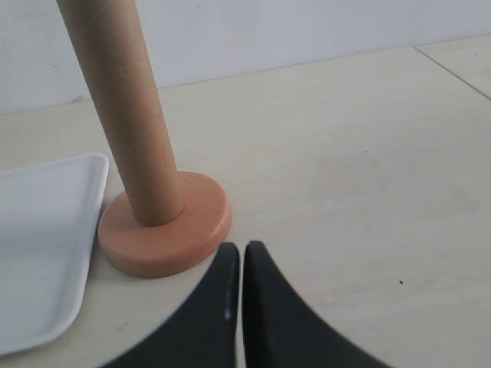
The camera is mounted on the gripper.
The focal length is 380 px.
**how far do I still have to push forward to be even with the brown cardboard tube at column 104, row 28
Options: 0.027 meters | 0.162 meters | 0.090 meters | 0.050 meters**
0.162 meters

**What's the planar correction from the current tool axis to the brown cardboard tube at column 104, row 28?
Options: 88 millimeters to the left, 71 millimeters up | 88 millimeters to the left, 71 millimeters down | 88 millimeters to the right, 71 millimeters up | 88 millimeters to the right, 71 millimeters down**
88 millimeters to the left, 71 millimeters up

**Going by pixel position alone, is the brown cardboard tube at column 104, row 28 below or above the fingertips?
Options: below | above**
above

